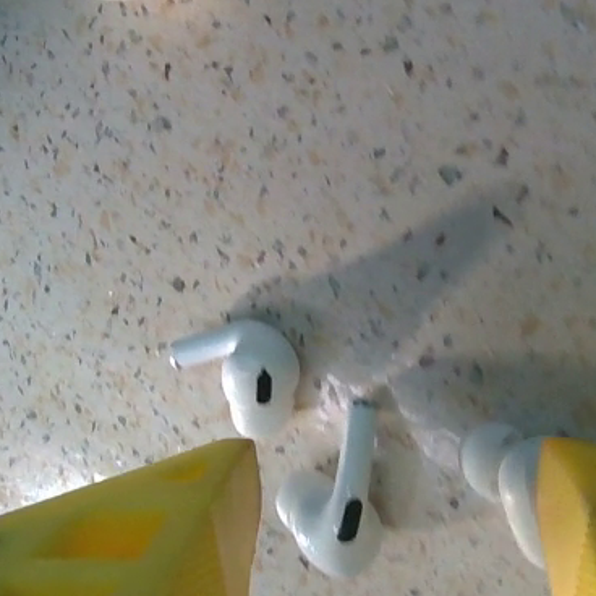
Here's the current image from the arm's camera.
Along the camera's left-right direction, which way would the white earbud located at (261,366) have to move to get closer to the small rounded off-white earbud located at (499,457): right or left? right
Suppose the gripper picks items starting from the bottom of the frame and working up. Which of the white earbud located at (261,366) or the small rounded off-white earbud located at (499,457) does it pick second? the white earbud
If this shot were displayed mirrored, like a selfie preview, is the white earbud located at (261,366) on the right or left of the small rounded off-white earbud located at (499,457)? right
